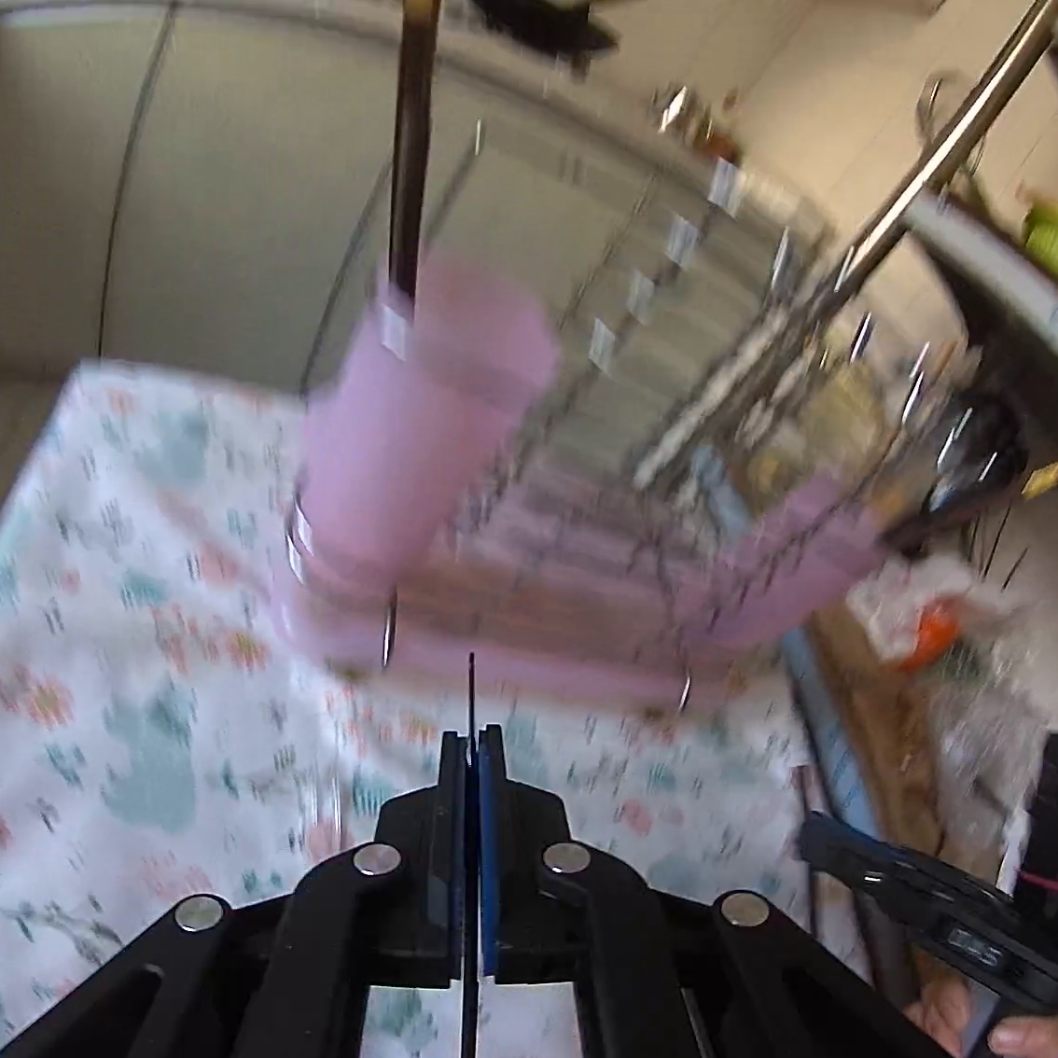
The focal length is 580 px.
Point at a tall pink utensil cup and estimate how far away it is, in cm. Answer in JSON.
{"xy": [429, 397], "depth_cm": 15.9}
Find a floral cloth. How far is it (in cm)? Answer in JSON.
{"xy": [123, 751], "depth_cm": 19.1}
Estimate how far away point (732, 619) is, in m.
0.285
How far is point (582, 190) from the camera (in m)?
0.735
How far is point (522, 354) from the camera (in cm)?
16.1
